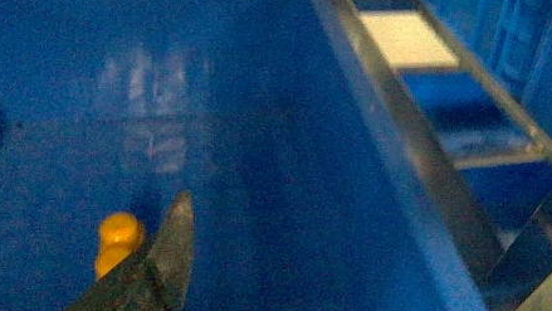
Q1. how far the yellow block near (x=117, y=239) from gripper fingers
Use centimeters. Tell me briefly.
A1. The yellow block near (x=117, y=239) lies roughly 33.6 centimeters from the fingertips.

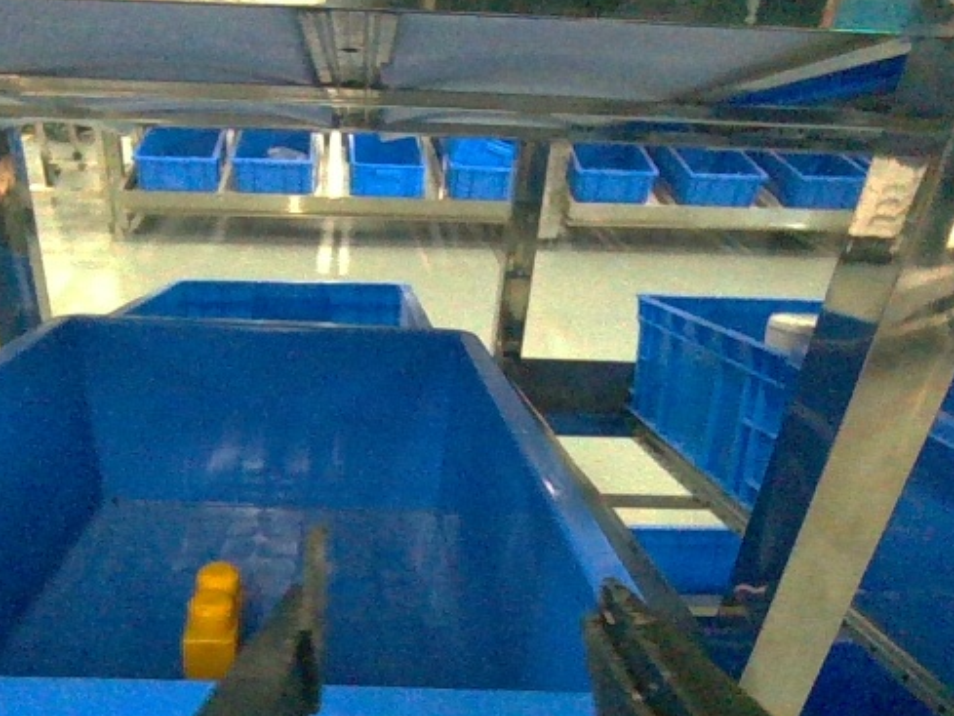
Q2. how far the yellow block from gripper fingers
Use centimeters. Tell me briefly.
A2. The yellow block lies roughly 39.3 centimeters from the fingertips.

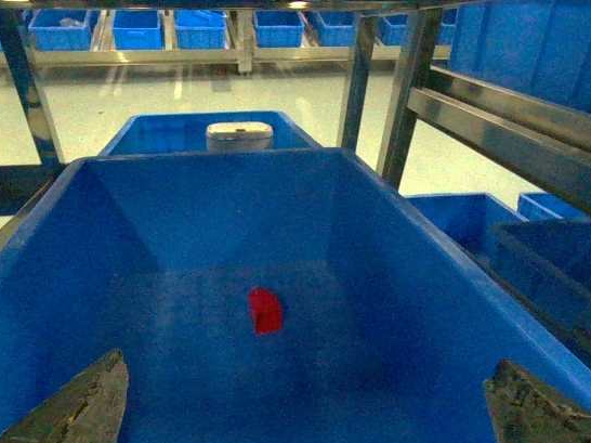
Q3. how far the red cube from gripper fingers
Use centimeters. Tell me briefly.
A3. The red cube lies roughly 40.6 centimeters from the fingertips.

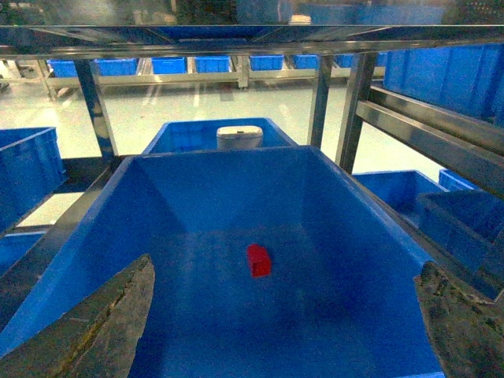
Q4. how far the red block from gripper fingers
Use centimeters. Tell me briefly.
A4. The red block lies roughly 42.7 centimeters from the fingertips.

